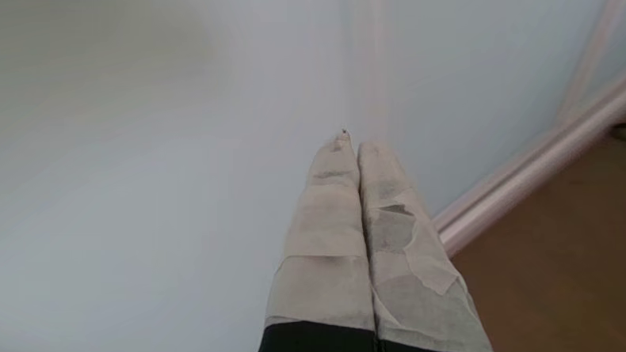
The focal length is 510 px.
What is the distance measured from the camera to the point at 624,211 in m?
1.109

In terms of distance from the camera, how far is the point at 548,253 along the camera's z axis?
1073mm

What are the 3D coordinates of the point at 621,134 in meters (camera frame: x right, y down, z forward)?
(0.743, -0.101, 1.232)

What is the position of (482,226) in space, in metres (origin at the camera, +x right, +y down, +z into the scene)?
(0.350, 0.106, 1.063)

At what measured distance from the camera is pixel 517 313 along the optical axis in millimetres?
1005

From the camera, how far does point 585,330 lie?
3.185 ft

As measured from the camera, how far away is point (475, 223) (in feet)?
3.414

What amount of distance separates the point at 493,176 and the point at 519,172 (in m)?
0.142

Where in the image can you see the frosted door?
[34,172]

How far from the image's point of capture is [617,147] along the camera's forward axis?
121.4cm

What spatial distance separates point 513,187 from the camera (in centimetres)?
109.3

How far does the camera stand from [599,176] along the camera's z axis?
1.171 metres
